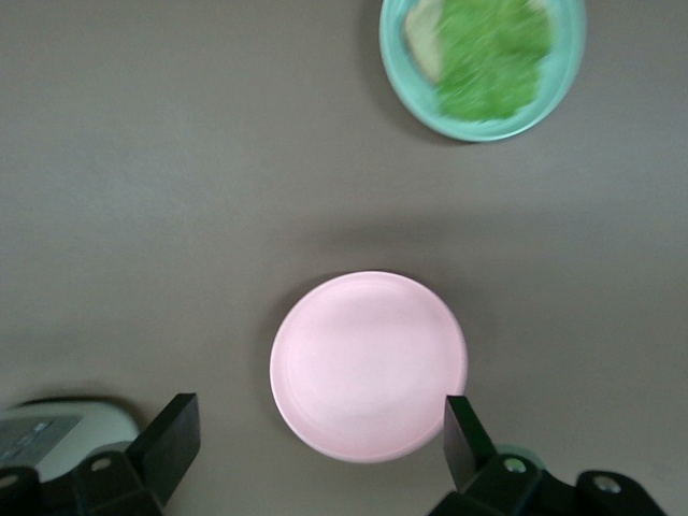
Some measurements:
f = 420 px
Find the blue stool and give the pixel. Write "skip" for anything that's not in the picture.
skip
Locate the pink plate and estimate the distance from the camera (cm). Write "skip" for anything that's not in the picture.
(x=369, y=366), 44.1 cm
